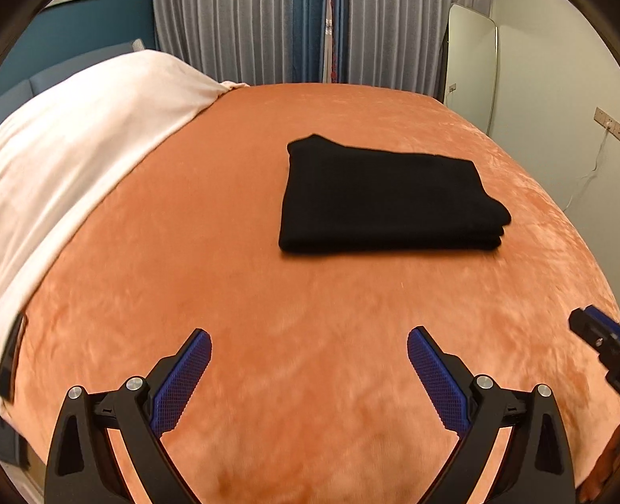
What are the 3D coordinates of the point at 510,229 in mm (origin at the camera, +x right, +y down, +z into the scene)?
(348, -44, 326)

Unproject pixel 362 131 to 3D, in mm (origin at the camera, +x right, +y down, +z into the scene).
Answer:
(137, -316, 586)

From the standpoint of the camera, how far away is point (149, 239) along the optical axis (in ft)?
1.041

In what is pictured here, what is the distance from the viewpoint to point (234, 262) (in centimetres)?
28.1

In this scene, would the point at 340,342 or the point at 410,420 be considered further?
the point at 340,342

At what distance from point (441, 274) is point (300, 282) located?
0.545ft

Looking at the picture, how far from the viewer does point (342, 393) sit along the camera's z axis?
178 millimetres

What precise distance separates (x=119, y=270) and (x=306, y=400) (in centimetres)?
29.9

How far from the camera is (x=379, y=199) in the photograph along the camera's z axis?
29.8 centimetres

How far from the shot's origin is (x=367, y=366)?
0.639 ft

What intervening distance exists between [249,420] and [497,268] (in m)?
0.342

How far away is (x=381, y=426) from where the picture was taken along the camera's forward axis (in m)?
0.155

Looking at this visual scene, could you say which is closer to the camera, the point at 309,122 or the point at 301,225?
the point at 301,225

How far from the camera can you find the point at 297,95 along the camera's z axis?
3.092 ft

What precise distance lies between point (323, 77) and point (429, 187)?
167.7 centimetres

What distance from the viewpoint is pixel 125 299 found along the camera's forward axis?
240mm

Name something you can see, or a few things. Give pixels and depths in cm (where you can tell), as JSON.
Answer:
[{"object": "orange plush bed cover", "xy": [228, 294], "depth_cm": 25.0}, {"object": "black folded fabric pants", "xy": [388, 198], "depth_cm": 29.8}, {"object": "cream blanket", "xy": [69, 154]}]

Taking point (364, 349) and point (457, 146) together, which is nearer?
point (364, 349)
